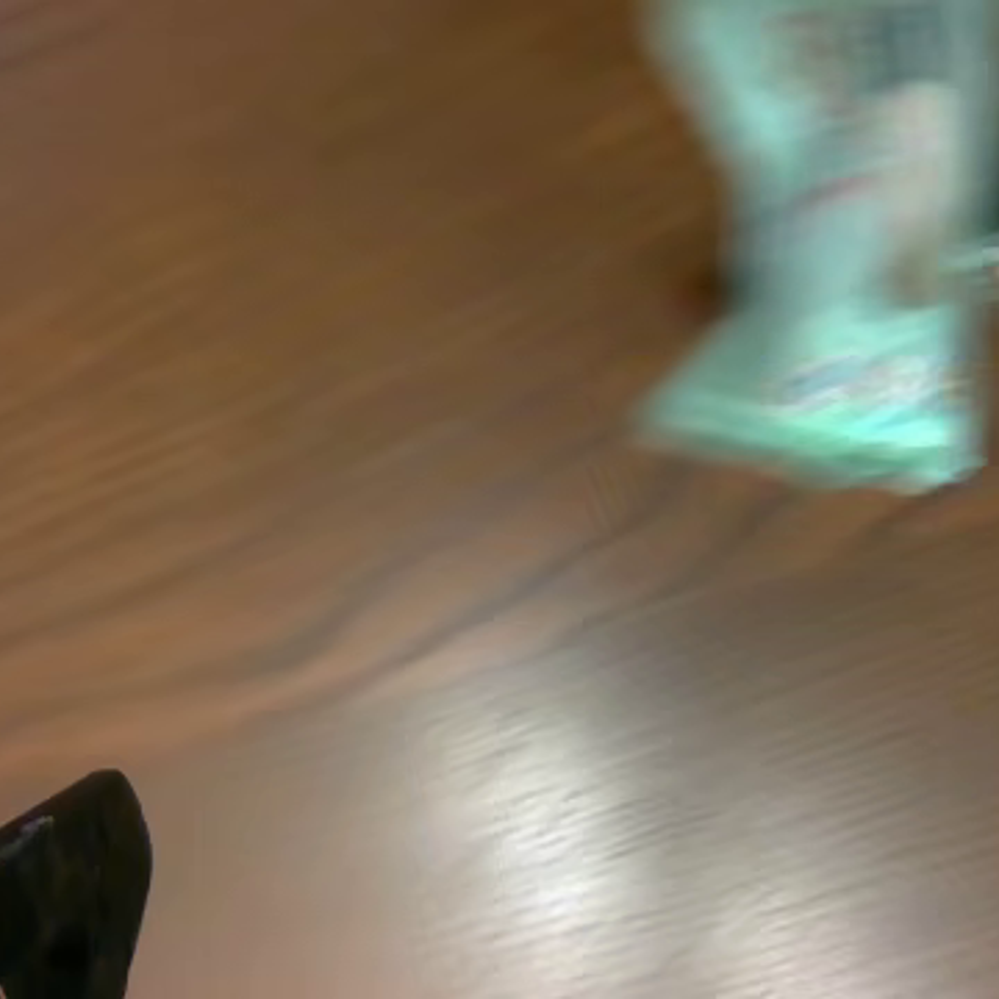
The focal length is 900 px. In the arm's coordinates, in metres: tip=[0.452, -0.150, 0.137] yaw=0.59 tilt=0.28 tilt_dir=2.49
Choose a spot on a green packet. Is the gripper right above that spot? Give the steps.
Green packet: at (844, 92)
Spot straight below the gripper: (629, 532)
Offset right in the image ≈ 0.046 m
Offset up in the image ≈ 0.105 m
Image right, in the arm's axes = (cos(yaw), sin(yaw)) = (cos(0.59), sin(0.59)) = (0.831, 0.556)
Image up, in the arm's axes = (-sin(yaw), cos(yaw)) = (-0.556, 0.831)
Move = offset right × image right + offset up × image up = 0.046 × (0.831, 0.556) + 0.105 × (-0.556, 0.831) = (-0.020, 0.113) m
Target = tip + move = (0.452, -0.150) + (-0.020, 0.113) = (0.432, -0.037) m
Distance to move = √((-0.020)² + 0.113²) = 0.115 m
Lined up (within 0.02 m)? 0.115 ≥ 0.02, so no
